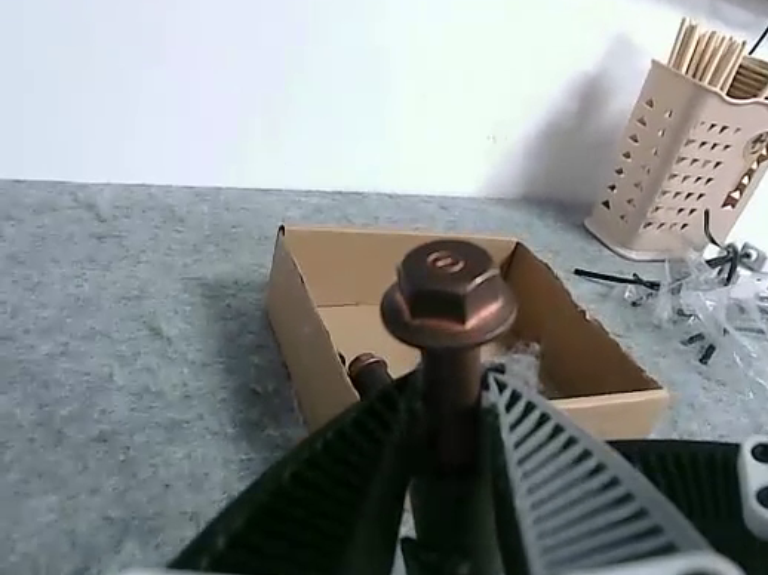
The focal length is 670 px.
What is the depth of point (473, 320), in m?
0.104
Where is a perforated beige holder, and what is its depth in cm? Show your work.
Position in the image: (700, 148)
Opposite edges: (653, 259), (723, 95)
Size in pixels = √((723 - 653)² + (259 - 95)²) = 178 px
Physical size ≈ 15.0 cm
Distance = focal length × physical size / size in pixels = 670 × 15.0 / 178 = 56.5 cm
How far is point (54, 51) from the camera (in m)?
0.372
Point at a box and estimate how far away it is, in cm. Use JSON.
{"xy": [331, 274], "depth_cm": 36.6}
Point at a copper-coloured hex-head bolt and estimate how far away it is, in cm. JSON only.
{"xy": [449, 304], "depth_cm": 10.2}
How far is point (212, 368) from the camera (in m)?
0.308
